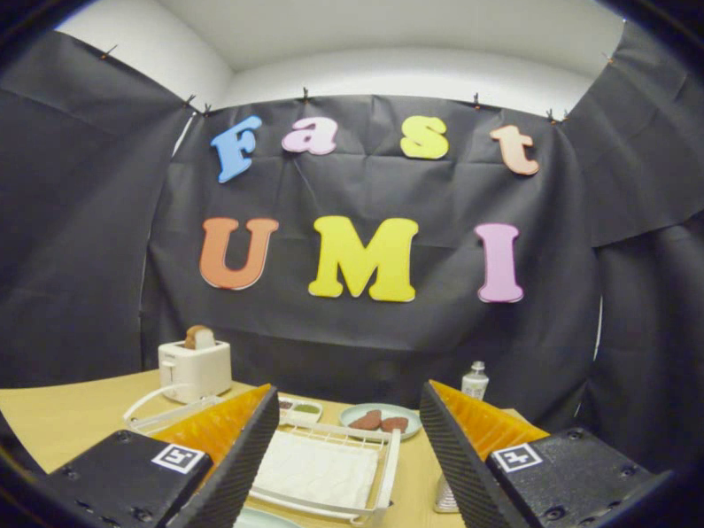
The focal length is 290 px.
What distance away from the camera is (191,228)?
1.000 meters

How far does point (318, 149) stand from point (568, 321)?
124.3 cm

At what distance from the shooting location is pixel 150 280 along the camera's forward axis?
3.037 feet

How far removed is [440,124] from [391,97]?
0.295 meters

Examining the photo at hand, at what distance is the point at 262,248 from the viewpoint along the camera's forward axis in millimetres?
991

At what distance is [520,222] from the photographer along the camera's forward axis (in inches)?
36.29

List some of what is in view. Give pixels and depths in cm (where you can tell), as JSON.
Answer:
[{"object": "metal mesh basket", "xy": [445, 496]}, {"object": "little dish", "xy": [305, 408], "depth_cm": 66.9}, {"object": "white dish rack", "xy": [382, 474]}, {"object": "white toaster", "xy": [195, 368], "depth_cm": 56.0}, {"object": "small bottle", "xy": [475, 381], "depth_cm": 54.3}]

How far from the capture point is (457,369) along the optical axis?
2.760 feet

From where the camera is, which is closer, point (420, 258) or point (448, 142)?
point (420, 258)

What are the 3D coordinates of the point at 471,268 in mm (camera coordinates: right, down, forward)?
(409, 16, 919)

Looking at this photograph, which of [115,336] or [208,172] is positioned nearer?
[115,336]

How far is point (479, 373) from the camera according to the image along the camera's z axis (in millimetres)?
559

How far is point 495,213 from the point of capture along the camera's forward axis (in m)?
0.960

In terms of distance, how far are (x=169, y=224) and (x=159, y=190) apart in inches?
7.86

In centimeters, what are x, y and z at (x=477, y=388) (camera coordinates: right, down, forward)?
(28.2, 31.6, 53.5)

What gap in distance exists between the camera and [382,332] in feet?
2.947

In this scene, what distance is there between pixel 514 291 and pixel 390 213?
54.3 centimetres

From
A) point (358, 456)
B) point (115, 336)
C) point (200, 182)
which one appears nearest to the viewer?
point (358, 456)
